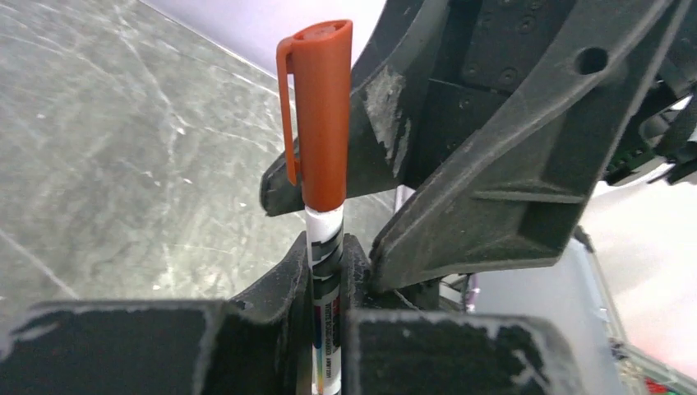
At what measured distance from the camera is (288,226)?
44.3 cm

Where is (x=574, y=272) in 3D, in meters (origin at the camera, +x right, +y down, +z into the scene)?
(0.485, 0.156, 0.750)

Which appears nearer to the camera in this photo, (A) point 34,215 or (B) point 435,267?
(B) point 435,267

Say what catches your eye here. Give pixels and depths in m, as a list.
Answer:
- white-grey pen [325,247]: 0.097 m
- dark red cap [320,115]: 0.076 m

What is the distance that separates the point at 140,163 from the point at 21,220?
0.382 ft

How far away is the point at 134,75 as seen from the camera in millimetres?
451

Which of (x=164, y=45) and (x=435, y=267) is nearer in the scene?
(x=435, y=267)

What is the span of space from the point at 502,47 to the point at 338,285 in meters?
0.105

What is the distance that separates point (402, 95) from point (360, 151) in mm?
29

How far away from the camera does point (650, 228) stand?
3.469ft

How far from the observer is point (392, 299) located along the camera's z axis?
0.273ft

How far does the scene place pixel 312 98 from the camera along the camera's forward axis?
0.074m

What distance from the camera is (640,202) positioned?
38.53 inches

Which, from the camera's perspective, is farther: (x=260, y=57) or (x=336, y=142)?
(x=260, y=57)

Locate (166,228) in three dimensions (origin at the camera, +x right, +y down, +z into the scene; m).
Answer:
(-0.188, 0.030, 0.366)

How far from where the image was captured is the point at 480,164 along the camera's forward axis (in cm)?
8.7

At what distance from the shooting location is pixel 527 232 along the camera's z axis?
12.2cm
